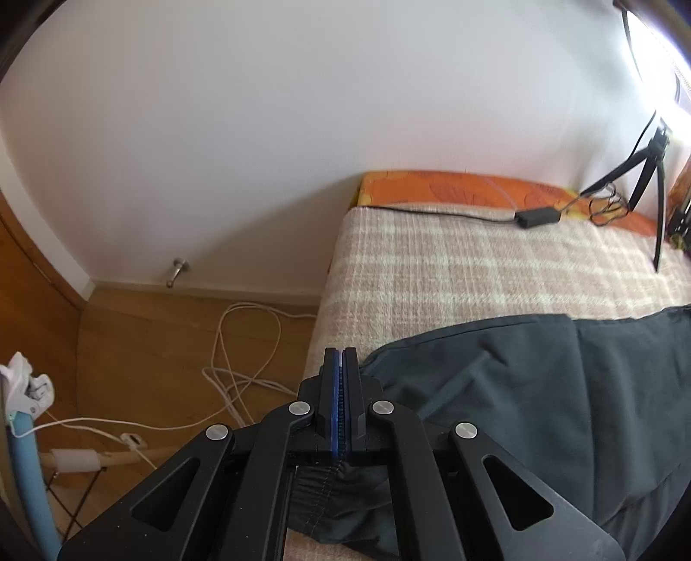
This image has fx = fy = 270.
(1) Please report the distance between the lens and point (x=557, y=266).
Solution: Approximately 19.3 centimetres.
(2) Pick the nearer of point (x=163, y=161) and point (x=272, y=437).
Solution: Point (x=272, y=437).
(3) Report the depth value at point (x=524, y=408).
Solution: Approximately 11.6 centimetres.
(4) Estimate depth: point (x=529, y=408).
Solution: Approximately 11.5 centimetres.
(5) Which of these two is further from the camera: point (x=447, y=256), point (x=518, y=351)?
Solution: Point (x=447, y=256).
